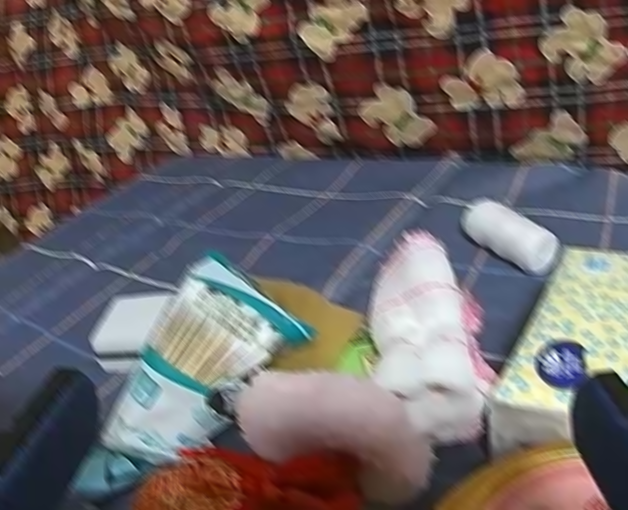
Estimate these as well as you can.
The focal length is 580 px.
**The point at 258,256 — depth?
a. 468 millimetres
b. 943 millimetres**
a

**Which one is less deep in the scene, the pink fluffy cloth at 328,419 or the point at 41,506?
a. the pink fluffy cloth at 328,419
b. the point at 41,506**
b

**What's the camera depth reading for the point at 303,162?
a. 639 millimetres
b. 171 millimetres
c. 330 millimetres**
a

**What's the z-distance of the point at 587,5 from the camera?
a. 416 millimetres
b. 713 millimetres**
a

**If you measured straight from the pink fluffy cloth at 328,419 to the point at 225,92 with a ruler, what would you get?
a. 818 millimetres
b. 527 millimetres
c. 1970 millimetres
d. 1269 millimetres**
b

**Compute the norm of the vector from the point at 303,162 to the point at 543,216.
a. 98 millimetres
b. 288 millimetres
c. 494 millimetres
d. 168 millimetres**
b

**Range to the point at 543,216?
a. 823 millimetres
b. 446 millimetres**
b

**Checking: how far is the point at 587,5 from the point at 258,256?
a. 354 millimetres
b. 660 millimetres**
a

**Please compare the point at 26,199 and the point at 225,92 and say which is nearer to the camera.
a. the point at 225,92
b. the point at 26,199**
a

